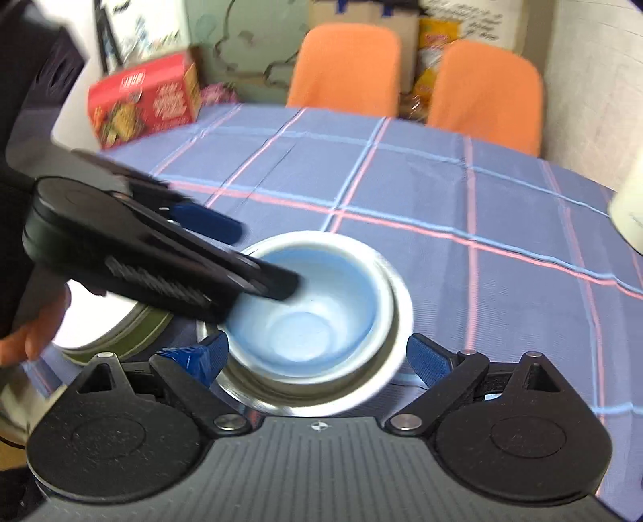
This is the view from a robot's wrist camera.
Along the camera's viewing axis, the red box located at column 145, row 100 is 0.426 metres out.
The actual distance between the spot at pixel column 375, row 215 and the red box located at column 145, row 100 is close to 0.474 metres.
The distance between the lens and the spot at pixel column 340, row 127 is 0.454 metres.
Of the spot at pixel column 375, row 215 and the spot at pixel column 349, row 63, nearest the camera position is the spot at pixel column 375, row 215.
